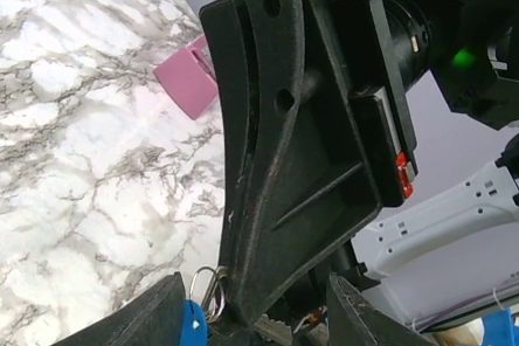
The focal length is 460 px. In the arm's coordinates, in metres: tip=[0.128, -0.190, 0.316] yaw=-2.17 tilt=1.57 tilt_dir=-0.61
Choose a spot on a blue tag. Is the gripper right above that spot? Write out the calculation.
Blue tag: at (194, 337)
Going straight down, the gripper lands at: (221, 304)
Gap right in the image ≈ -0.008 m
Gap up in the image ≈ -0.014 m
Image right, in the arm's axes = (cos(yaw), sin(yaw)) = (cos(-2.17), sin(-2.17)) = (-0.564, -0.826)
Image up, in the arm's axes = (-sin(yaw), cos(yaw)) = (0.826, -0.564)
Move = gap right × image right + gap up × image up = -0.008 × (-0.564, -0.826) + (-0.014) × (0.826, -0.564) = (-0.007, 0.015) m
Goal = tip + move = (0.128, -0.190) + (-0.007, 0.015) = (0.121, -0.175) m
Distance to move = √((-0.007)² + 0.015²) = 0.017 m
Lined up (within 0.02 m)? 0.017 < 0.02, so yes
